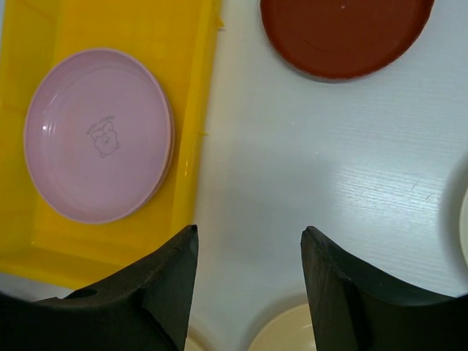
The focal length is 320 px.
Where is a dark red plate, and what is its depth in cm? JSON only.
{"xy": [335, 32], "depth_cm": 33.8}
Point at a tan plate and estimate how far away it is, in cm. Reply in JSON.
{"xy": [283, 350], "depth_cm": 34.4}
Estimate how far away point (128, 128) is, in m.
0.370
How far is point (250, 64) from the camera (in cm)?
36.0
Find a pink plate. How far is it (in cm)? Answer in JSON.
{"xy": [98, 132], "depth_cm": 38.1}
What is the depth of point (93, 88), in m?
0.380
